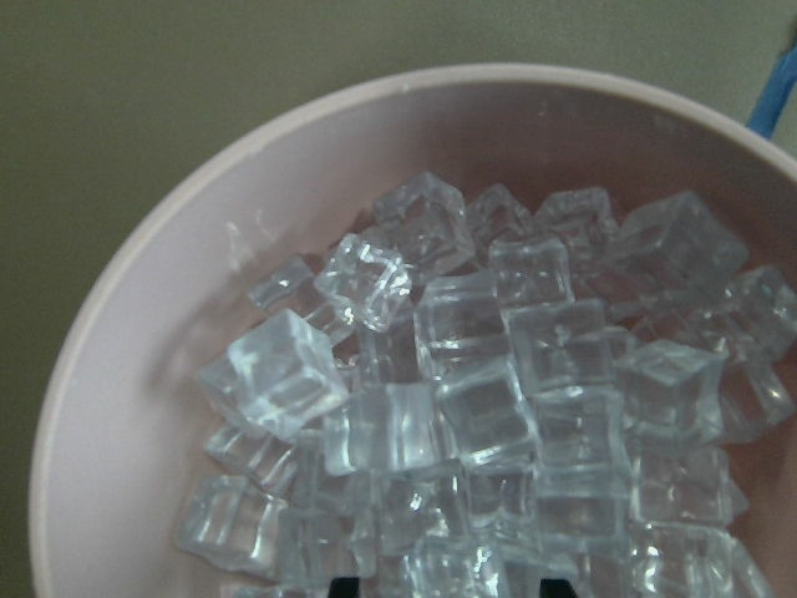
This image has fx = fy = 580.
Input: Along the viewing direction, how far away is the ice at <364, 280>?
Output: 6.1 in.
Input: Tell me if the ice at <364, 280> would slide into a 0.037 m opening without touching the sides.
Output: Yes.
